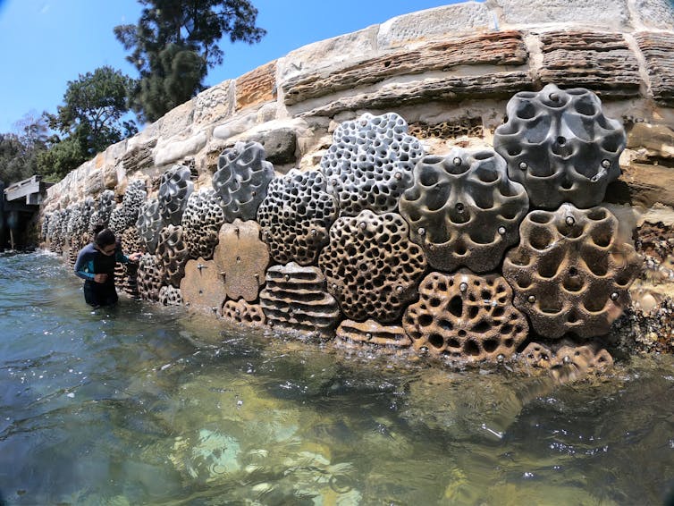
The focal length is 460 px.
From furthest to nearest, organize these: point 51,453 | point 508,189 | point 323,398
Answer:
point 508,189 > point 323,398 > point 51,453

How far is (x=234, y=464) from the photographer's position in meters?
1.44

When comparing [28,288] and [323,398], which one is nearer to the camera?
[323,398]

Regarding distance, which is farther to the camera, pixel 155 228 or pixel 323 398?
pixel 155 228

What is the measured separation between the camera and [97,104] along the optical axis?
21.7 meters

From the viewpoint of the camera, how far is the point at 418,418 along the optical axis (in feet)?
5.48

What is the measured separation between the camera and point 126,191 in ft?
16.0

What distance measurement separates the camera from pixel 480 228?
2240mm

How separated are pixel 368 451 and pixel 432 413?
34 cm

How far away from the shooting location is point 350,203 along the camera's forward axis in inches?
103

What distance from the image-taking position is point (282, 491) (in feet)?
4.25

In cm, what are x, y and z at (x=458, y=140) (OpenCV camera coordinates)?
(68, -63, 259)

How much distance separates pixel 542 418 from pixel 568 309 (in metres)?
0.65

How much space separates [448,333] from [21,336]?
8.86 ft

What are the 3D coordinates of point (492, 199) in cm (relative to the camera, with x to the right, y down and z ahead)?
(75, -26, 223)

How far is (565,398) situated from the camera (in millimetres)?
1785

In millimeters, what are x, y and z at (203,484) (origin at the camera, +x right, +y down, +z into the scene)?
(-394, 682, 1356)

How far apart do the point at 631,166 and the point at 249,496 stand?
7.53ft

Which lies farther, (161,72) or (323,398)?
(161,72)

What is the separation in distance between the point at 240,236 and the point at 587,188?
6.90 ft

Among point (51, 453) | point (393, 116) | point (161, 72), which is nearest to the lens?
point (51, 453)

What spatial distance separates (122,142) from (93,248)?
1936mm

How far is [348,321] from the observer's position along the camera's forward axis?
8.75 ft
